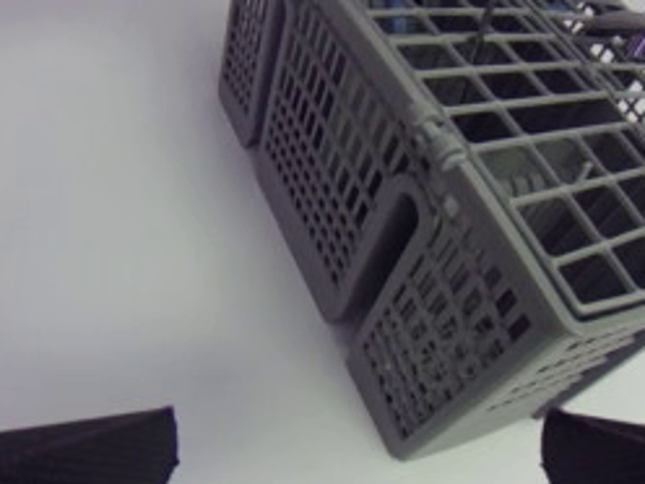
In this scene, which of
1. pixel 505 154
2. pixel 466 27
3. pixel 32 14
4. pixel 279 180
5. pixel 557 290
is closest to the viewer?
pixel 557 290

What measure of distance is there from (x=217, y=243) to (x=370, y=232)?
3.49 inches

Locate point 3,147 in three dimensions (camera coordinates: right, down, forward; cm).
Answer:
(-15.6, -4.7, 25.6)

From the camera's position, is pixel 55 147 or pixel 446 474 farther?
pixel 55 147

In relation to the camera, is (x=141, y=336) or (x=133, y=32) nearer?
(x=141, y=336)

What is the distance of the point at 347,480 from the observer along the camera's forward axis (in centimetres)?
20.3

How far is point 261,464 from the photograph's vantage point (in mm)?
200

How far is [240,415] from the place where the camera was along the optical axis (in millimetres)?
210

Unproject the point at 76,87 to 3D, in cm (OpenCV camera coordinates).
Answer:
(-13.1, -8.3, 28.9)

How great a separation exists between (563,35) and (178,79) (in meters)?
0.203

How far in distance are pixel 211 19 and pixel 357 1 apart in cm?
20.8

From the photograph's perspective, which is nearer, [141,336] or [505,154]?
[505,154]

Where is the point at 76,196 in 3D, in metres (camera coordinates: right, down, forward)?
(-0.110, -0.021, 0.249)

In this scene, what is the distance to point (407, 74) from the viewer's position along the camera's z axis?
0.149 meters

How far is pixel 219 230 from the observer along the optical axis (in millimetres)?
255

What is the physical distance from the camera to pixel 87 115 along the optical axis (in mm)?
279

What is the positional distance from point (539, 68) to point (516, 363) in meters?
0.091

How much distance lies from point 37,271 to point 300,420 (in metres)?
0.123

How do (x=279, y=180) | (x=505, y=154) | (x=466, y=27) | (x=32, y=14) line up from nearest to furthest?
(x=505, y=154) → (x=466, y=27) → (x=279, y=180) → (x=32, y=14)

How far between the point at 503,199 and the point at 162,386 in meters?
0.144

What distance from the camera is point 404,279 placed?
174 mm

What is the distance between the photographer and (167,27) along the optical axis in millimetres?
332

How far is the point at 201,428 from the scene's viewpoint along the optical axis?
0.204 m
